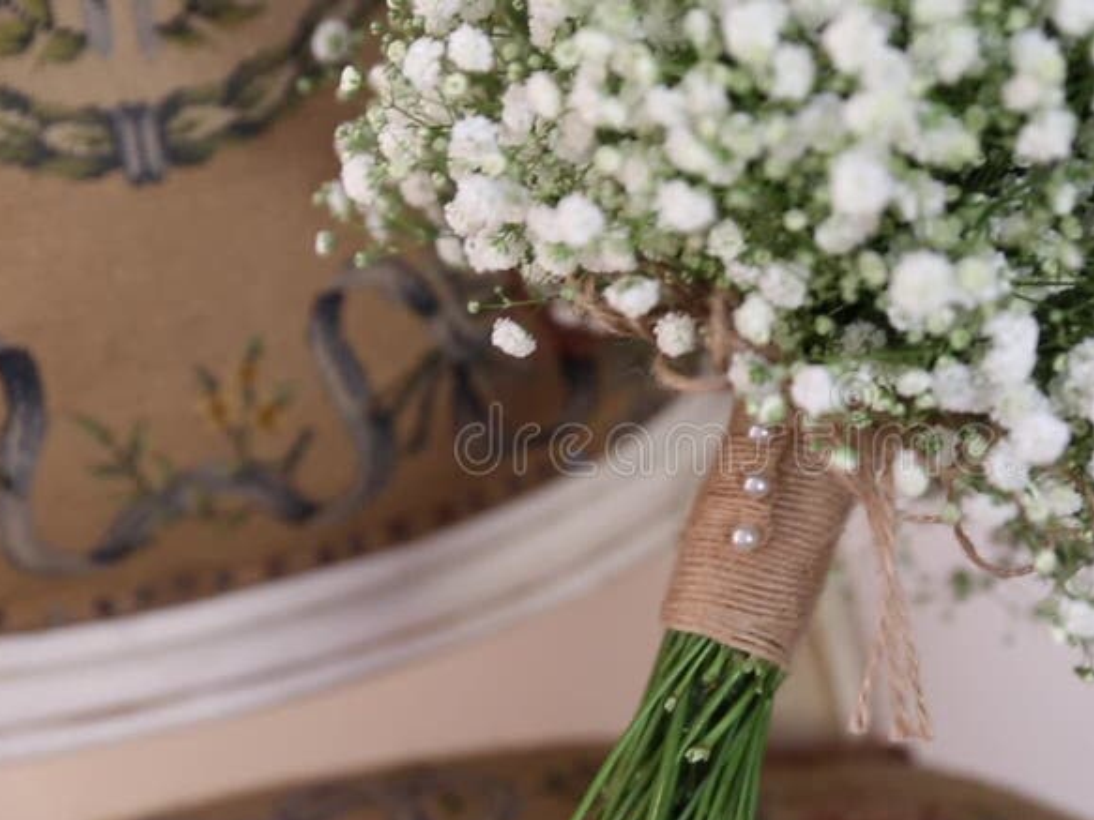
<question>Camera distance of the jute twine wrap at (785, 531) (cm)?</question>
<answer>46.1 cm</answer>
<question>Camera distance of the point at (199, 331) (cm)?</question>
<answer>53.4 cm</answer>
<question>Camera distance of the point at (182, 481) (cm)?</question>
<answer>55.3 cm</answer>
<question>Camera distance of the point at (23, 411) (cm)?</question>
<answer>51.8 cm</answer>
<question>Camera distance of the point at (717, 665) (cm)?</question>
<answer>45.7 cm</answer>
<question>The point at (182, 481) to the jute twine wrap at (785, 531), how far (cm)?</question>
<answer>18.6 cm</answer>
